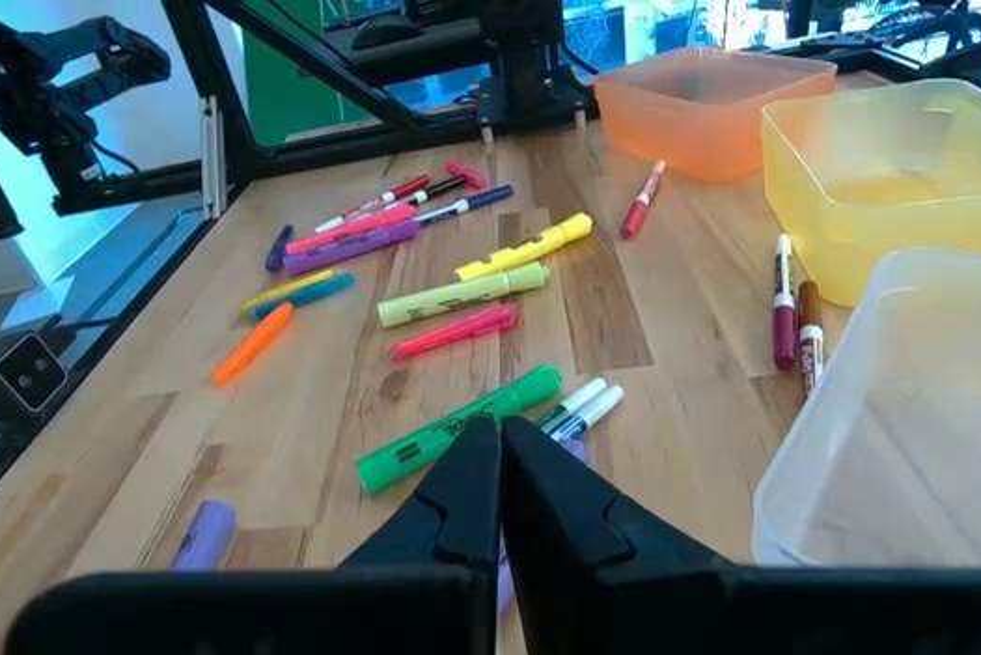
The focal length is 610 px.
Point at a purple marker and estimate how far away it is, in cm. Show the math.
Pixel: (373, 239)
Edge pixels: (286, 266), (418, 225)
Size in pixels = √((418 − 286)² + (266 − 225)²) = 138 px
Real size ≈ 11.9 cm
Depth = focal length × real size ÷ size in pixels = 610 × 11.9 ÷ 138 = 52.6 cm
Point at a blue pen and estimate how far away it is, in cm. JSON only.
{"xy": [332, 286], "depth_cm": 47.7}
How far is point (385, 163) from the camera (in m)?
0.717
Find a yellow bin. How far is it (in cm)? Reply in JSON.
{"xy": [896, 161], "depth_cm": 44.5}
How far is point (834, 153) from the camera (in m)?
0.450
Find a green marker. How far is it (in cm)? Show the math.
Pixel: (394, 459)
Edge pixels: (362, 479), (558, 372)
Size in pixels = √((558 − 362)² + (479 − 372)²) = 223 px
Real size ≈ 11.8 cm
Depth = focal length × real size ÷ size in pixels = 610 × 11.8 ÷ 223 = 32.3 cm
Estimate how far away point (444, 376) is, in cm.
36.6
